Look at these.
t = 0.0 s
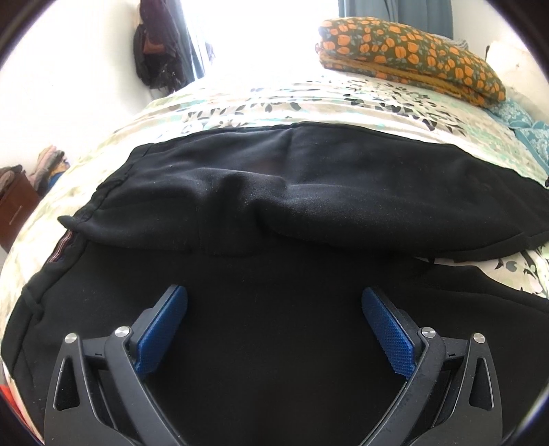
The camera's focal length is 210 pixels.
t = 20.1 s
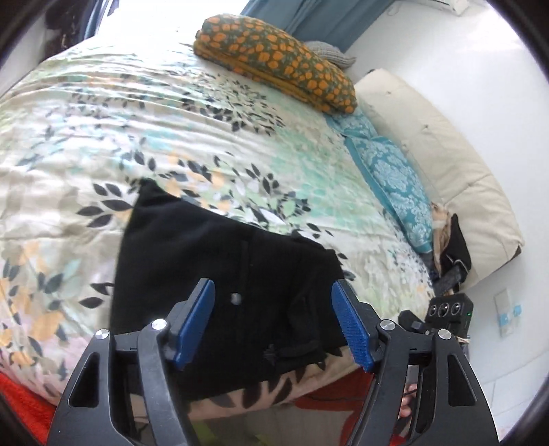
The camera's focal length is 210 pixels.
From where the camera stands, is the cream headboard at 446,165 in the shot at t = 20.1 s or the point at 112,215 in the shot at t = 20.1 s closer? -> Looks like the point at 112,215 in the shot at t = 20.1 s.
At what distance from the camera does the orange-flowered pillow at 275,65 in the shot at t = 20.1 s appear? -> Roughly 78 cm from the viewpoint.
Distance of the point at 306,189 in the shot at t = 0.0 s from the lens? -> Approximately 12 cm.
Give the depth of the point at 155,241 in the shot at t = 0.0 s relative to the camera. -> About 11 cm.
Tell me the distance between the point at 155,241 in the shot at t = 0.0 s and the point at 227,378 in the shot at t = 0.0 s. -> Close to 8 cm.
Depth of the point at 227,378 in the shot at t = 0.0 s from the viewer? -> Maybe 8 cm.
